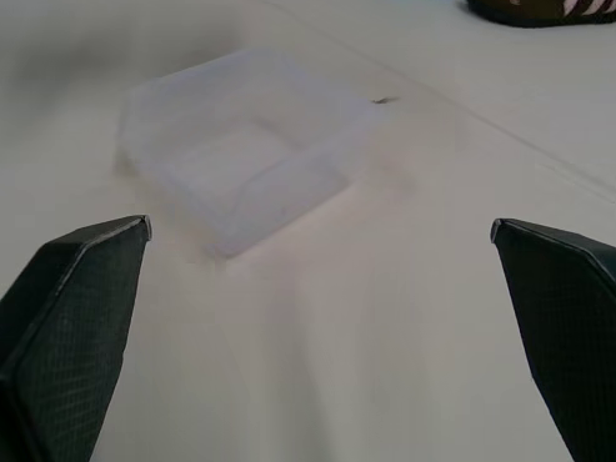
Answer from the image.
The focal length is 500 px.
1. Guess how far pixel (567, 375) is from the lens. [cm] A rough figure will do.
8 cm
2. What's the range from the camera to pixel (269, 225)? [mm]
261 mm
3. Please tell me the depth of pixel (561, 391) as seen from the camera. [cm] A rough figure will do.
8 cm
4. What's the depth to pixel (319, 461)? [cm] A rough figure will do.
17 cm
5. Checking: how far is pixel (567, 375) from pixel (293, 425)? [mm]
124 mm
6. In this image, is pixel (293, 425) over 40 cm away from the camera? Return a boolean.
false
